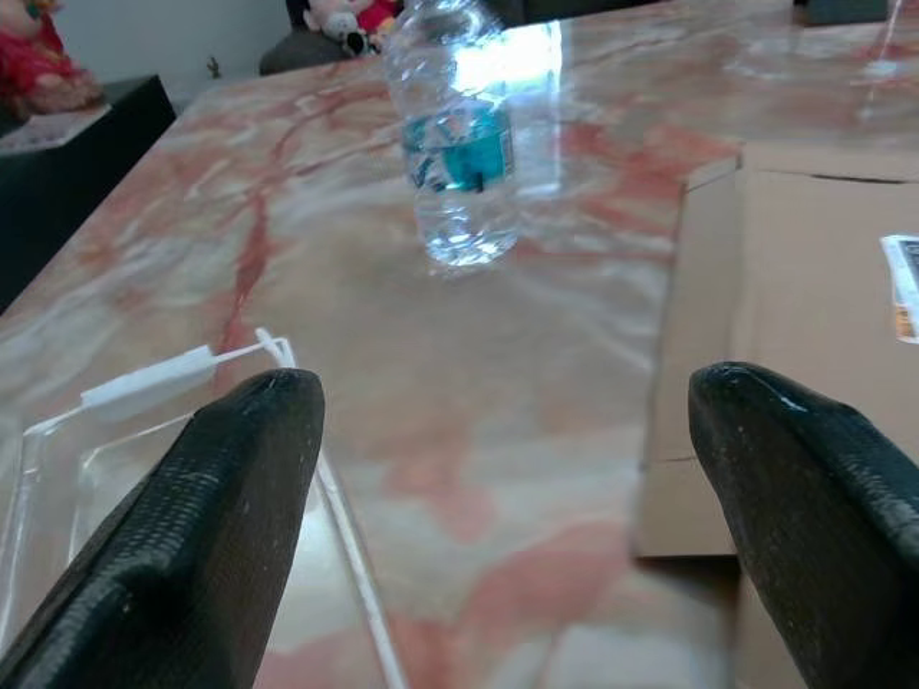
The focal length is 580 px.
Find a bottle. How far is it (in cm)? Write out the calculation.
Position in the image: (445, 53)
Edge pixels: (402, 135), (510, 128)
Span in the image = sqrt((510 - 402)**2 + (135 - 128)**2) = 108 px
Real span ~ 4.9 cm
Depth = focal length * real span / span in the image = 580 * 4.9 / 108 = 26.3 cm
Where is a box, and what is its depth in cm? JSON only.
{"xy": [780, 287], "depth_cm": 22.3}
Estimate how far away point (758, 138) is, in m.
0.360
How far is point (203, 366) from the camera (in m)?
0.254
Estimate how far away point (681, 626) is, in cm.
14.2
